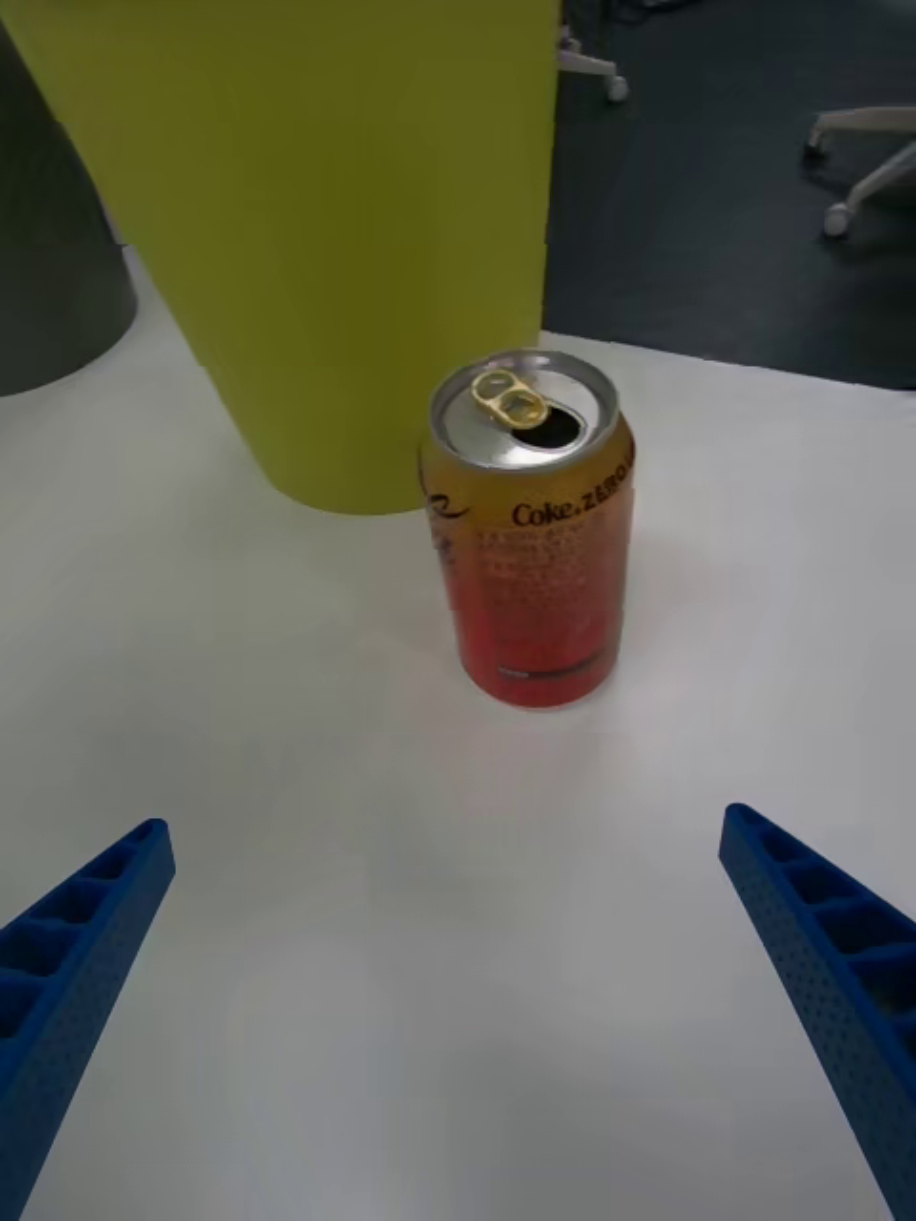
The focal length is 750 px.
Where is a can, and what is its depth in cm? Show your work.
Pixel: (531, 546)
Edges: (430, 528), (630, 528)
Size in pixels = 630 - 430 = 200 px
Physical size: about 6.2 cm
Depth = focal length * physical size / size in pixels = 750 * 6.2 / 200 = 23.2 cm
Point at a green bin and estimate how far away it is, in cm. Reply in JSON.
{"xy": [323, 231], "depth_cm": 25.4}
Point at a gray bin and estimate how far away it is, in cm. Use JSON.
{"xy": [48, 268], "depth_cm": 45.7}
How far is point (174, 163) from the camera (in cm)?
23.7
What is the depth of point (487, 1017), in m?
0.23
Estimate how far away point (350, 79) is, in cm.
21.5
